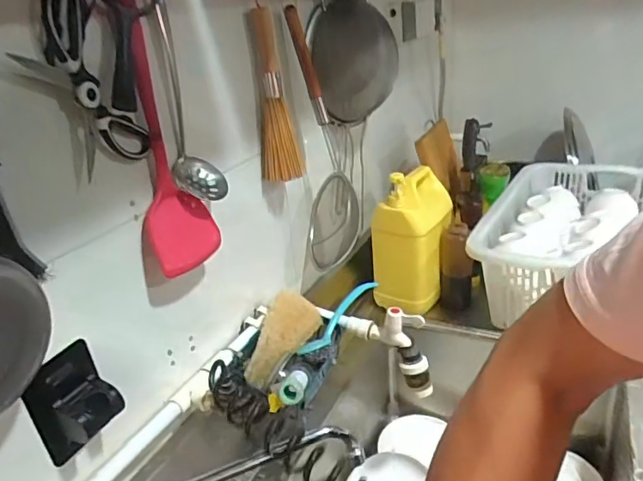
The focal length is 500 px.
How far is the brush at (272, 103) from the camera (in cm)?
80.4
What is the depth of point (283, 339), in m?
0.762
